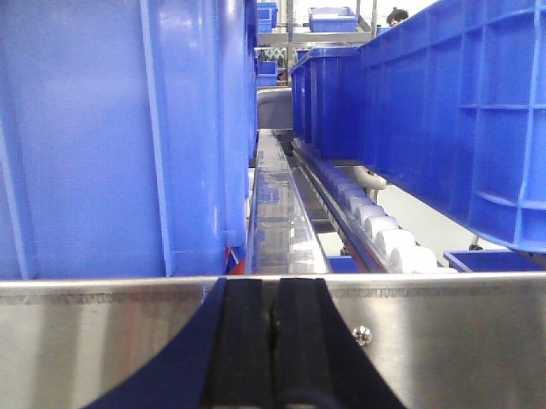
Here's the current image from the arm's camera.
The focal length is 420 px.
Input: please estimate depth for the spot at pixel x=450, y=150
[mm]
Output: 316
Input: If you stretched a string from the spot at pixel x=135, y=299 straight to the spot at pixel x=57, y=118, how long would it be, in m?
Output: 0.093
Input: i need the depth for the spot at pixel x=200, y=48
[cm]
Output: 20.3
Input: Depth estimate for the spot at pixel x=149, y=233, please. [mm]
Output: 221
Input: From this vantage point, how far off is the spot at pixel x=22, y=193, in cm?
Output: 20.6
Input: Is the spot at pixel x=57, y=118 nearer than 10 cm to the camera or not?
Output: No.
